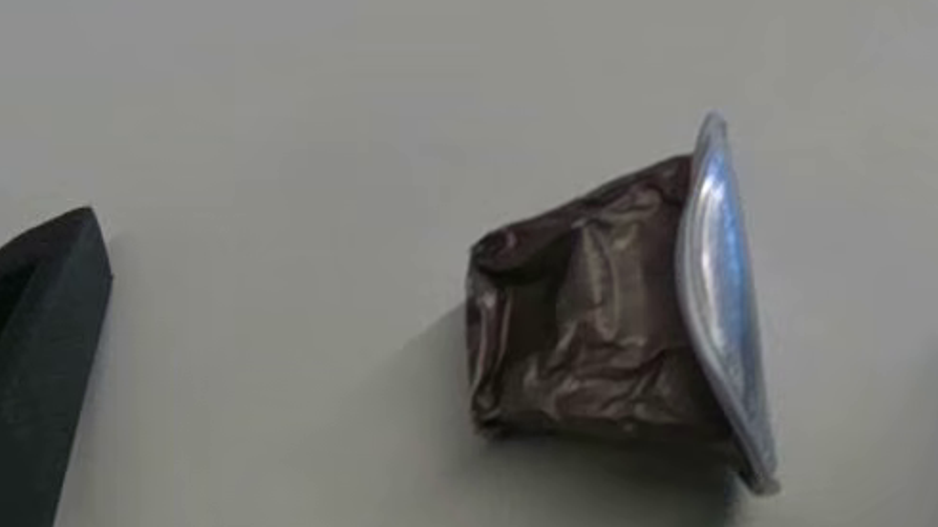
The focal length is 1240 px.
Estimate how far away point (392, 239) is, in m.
0.131
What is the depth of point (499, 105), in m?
0.137
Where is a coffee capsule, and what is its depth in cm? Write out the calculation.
Location: (614, 325)
Edge pixels: (467, 337), (755, 303)
Apparent span = sqrt((755 - 467)**2 + (337 - 303)**2) = 290 px
Physical span ~ 2.7 cm
Depth = focal length * physical span / apparent span = 1240 * 2.7 / 290 = 11.5 cm
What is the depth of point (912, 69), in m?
0.143
